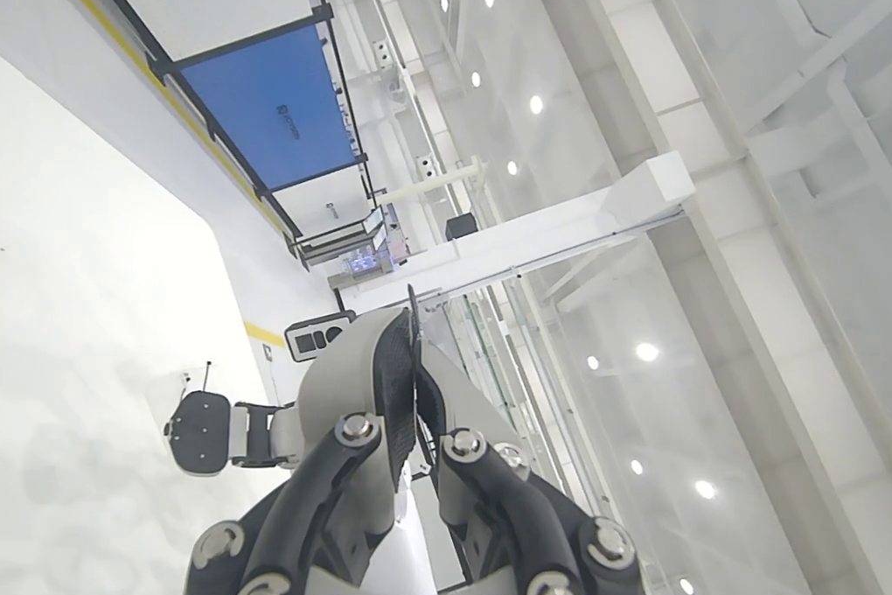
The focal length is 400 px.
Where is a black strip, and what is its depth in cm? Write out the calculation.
Location: (323, 14)
Edge pixels: (169, 69), (331, 10)
Span in the image = √((331 − 169)² + (69 − 10)²) = 172 px
Physical span ≈ 87.3 cm
Distance from the camera = focal length × physical span ÷ span in the image = 400 × 87.3 ÷ 172 = 203.0 cm
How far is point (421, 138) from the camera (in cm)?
486.5
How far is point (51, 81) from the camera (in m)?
1.218
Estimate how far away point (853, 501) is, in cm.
230.4
